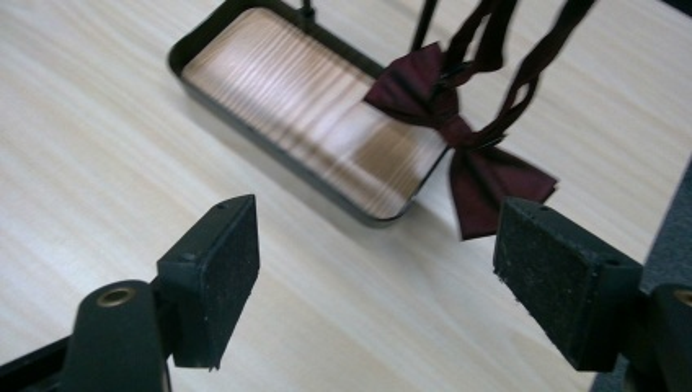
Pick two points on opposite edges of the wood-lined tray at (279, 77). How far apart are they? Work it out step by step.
Actual size ≈ 20.1 cm
Edge pixels: (205, 21), (423, 182)
Size in pixels = √((423 - 205)² + (182 - 21)²) = 271 px
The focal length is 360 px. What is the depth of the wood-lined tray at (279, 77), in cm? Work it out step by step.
Distance from the camera = focal length × actual size / size in pixels = 360 × 20.1 / 271 = 26.7 cm
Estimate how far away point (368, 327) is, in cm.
23.0
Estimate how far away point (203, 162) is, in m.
0.257
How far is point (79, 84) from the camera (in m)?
0.270
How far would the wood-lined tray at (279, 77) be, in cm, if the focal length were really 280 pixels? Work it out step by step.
Distance from the camera = focal length × actual size / size in pixels = 280 × 20.1 / 271 = 20.8 cm
